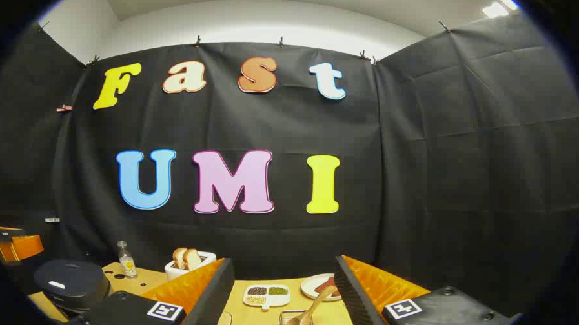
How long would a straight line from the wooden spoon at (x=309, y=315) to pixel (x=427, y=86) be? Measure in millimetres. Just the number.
1357

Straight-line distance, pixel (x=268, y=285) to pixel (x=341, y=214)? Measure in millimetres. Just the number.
524

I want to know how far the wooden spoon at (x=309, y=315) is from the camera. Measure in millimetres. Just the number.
343

